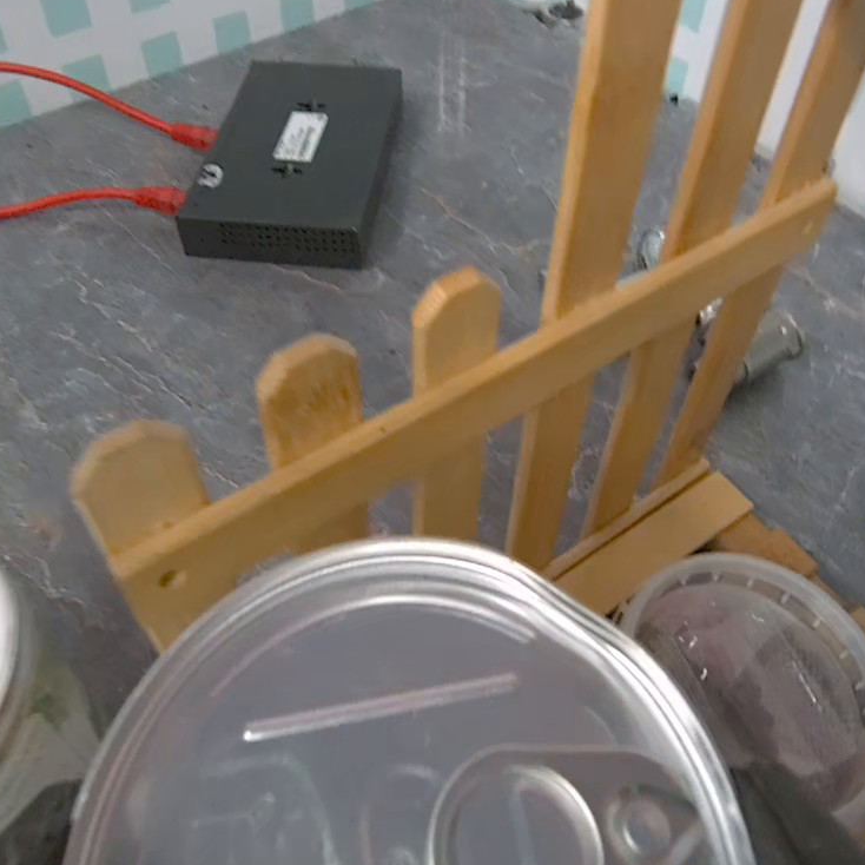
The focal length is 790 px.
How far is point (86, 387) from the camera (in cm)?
37.8
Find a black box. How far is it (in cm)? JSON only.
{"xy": [286, 190], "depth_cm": 43.1}
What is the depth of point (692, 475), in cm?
31.7
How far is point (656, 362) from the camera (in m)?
0.238
